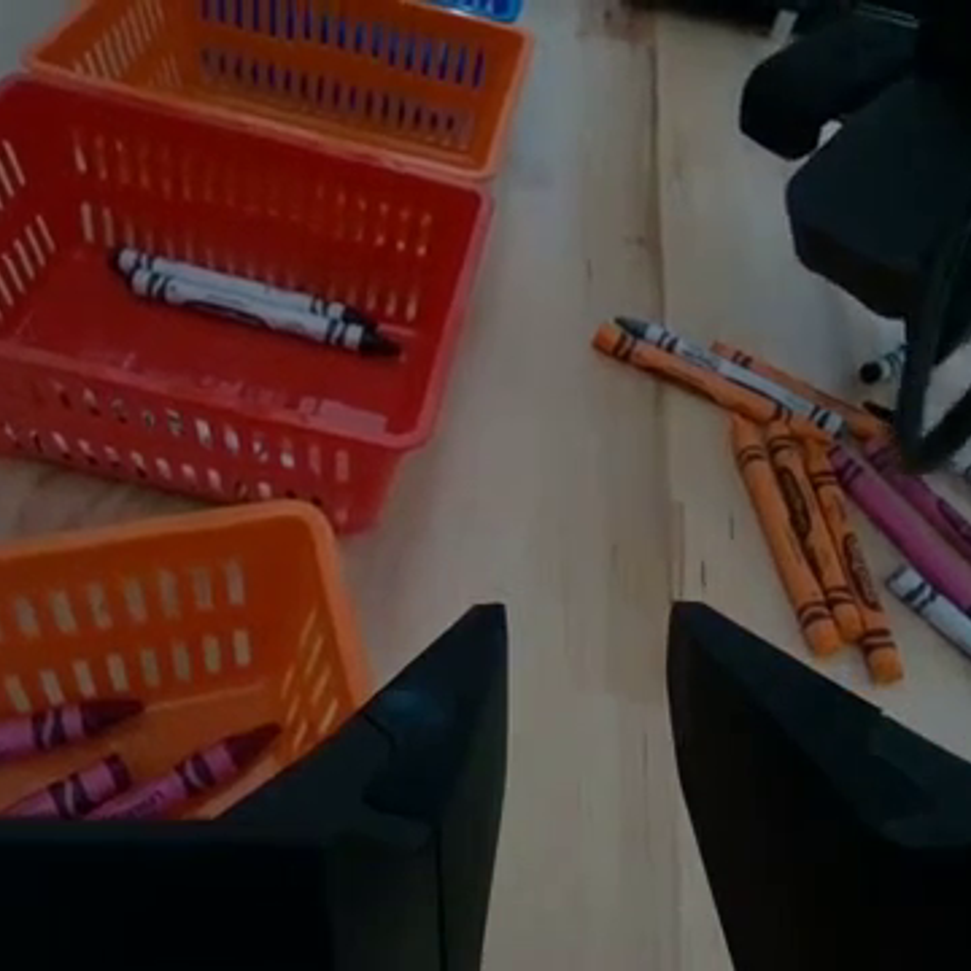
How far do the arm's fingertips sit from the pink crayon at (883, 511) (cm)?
21.9 cm away.

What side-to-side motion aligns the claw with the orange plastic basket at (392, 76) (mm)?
For the orange plastic basket at (392, 76): 55 mm left.

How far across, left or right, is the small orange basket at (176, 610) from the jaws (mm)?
Roughly 81 mm left.

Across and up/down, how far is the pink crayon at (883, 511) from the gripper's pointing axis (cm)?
The in-plane displacement from the gripper axis to the pink crayon at (883, 511) amounts to 11.8 cm right and 5.4 cm down.

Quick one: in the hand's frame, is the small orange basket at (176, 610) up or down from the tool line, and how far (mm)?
For the arm to point straight at the small orange basket at (176, 610), its up/down shift in the gripper frame is 36 mm down.

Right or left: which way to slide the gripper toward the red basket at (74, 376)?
I'd say left.

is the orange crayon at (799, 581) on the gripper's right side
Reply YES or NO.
YES.

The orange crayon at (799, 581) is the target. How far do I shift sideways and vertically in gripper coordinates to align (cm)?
To center the orange crayon at (799, 581) on the tool axis, the gripper moves 8.0 cm right and 6.4 cm down.

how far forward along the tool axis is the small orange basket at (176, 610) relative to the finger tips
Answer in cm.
7.5 cm more.

